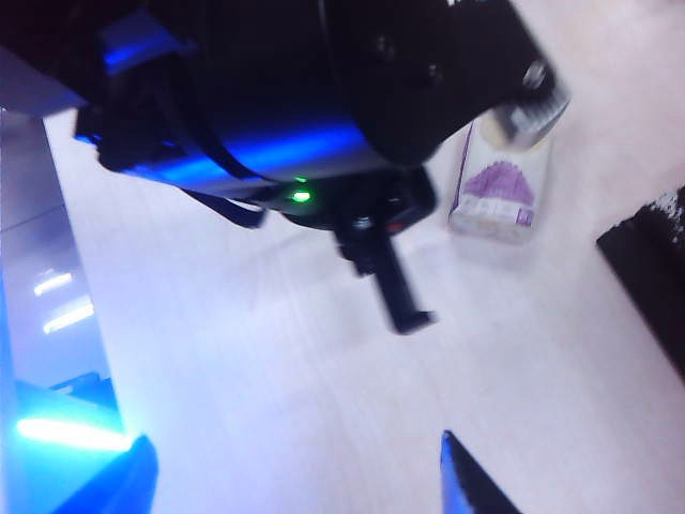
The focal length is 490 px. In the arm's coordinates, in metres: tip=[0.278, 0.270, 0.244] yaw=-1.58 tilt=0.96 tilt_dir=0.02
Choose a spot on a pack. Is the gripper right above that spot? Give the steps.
Pack: at (501, 192)
Spot straight below the gripper: (349, 461)
Offset right in the image ≈ 0.096 m
Offset up in the image ≈ 0.159 m
Image right, in the arm's axes = (cos(yaw), sin(yaw)) = (cos(-1.58), sin(-1.58)) = (-0.009, -1.000)
Image up, in the arm's axes = (-sin(yaw), cos(yaw)) = (1.000, -0.009)
Move = offset right × image right + offset up × image up = 0.096 × (-0.009, -1.000) + 0.159 × (1.000, -0.009) = (0.158, -0.097) m
New position = tip + move = (0.278, 0.270) + (0.158, -0.097) = (0.436, 0.173) m
Length of the move = √(0.158² + (-0.097)²) = 0.185 m
Lined up (within 0.02 m)? 0.185 ≥ 0.02, so no
